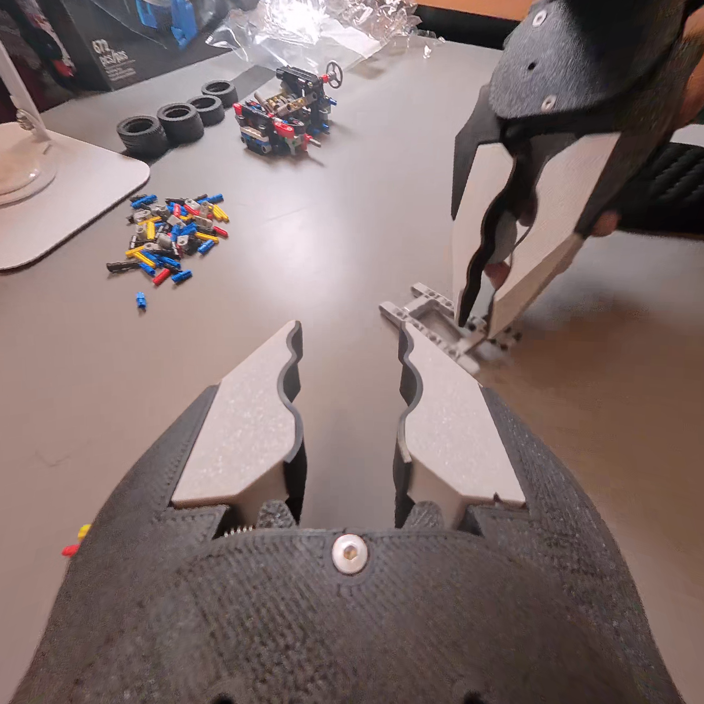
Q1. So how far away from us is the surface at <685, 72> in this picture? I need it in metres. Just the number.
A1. 0.111

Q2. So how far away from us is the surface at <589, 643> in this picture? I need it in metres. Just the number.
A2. 0.041

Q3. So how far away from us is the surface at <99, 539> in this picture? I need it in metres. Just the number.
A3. 0.055

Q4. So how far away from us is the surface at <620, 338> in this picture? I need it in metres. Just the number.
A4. 0.219

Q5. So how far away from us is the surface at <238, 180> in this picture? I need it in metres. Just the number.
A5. 0.305

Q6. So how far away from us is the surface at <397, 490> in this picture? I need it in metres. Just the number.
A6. 0.163

